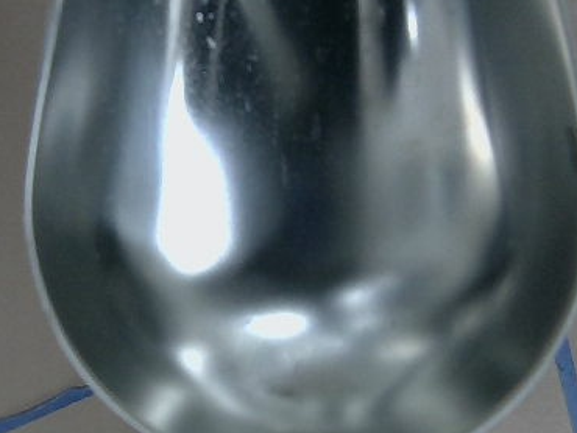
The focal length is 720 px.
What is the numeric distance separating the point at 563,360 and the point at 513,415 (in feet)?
0.14

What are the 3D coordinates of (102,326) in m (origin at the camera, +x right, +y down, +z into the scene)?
(-0.041, 0.024, 0.155)

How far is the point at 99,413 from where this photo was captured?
37.1 cm

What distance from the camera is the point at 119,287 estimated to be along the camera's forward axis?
16.1cm

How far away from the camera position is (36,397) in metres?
0.36

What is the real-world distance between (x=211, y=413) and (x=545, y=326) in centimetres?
9.8

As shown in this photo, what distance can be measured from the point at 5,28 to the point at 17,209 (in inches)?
3.16

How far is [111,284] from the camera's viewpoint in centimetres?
16.0

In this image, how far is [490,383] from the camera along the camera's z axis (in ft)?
0.55

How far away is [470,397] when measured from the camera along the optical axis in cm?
16.2

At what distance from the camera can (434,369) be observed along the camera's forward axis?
16.2 cm

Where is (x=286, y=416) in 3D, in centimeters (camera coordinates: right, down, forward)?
(0.0, 4.2, 14.8)

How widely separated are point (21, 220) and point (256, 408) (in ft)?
0.72

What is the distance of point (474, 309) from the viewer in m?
0.17

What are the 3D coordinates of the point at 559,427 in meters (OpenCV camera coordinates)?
(0.164, 0.129, 0.442)

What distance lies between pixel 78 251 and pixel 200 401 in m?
0.04

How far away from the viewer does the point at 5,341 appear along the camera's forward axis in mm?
349
